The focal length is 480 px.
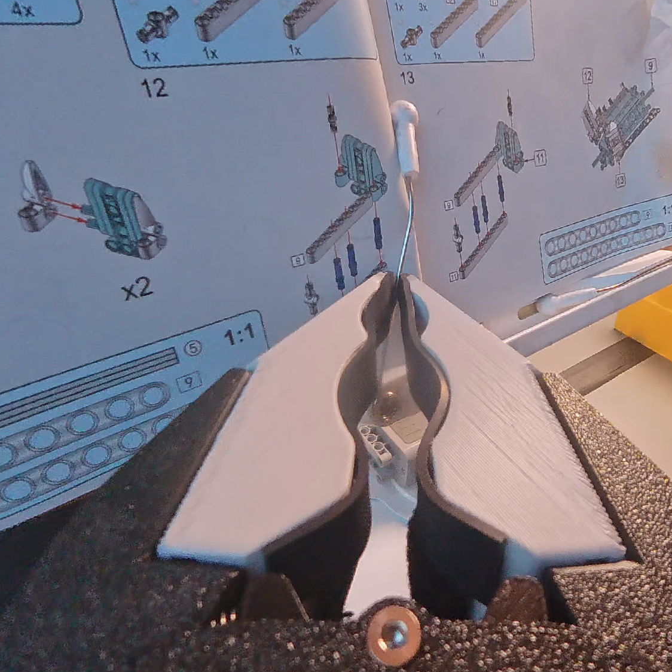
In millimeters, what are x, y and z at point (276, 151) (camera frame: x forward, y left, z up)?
(128, 14, 48)

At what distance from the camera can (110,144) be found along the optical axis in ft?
0.37

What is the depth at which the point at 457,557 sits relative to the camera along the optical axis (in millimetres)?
70

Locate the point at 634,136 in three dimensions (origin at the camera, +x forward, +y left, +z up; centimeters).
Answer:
(21.1, -14.5, 9.7)

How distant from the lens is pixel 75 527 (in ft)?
0.24

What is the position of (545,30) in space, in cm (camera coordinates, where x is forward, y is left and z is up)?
(17.6, -8.4, 12.0)

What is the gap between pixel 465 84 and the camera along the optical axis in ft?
0.53

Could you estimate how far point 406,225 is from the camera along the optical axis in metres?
0.15

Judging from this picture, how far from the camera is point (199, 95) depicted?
118 millimetres

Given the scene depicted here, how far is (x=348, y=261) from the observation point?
0.469 ft

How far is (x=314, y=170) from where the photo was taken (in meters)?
0.13

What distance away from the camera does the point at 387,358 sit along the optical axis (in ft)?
0.50
